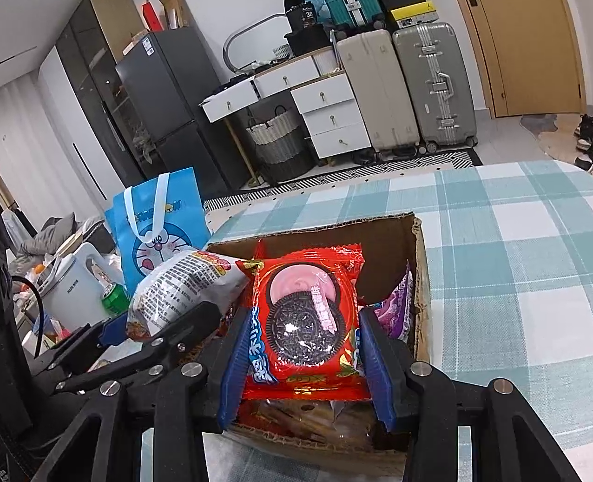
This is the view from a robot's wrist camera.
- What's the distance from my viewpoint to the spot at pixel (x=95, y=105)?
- Around 2.110 m.
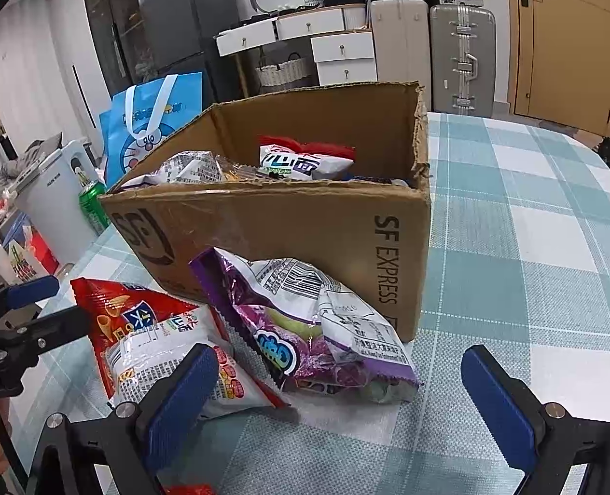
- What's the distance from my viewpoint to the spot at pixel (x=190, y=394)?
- Around 0.085 m.
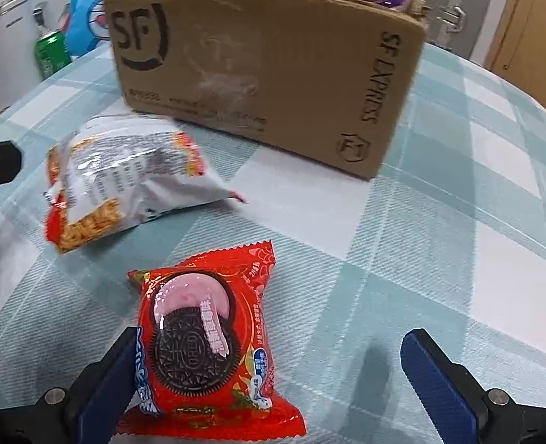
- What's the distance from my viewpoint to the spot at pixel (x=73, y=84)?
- Around 0.284 m.
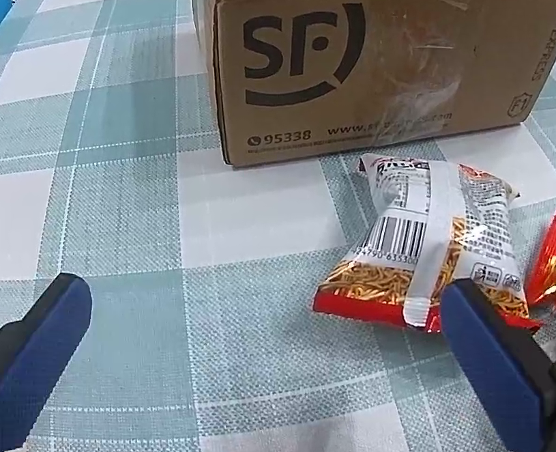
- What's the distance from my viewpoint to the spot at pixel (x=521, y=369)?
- Around 0.072 m.
